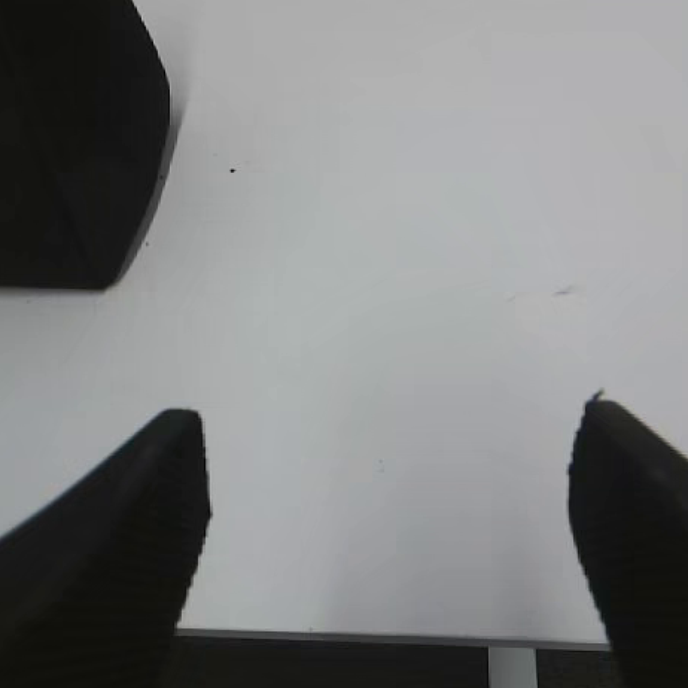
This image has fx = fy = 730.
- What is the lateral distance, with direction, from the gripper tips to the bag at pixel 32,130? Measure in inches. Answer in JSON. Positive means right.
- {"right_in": -6.2}
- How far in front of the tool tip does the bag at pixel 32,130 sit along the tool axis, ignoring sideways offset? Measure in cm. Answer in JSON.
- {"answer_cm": 23.9}
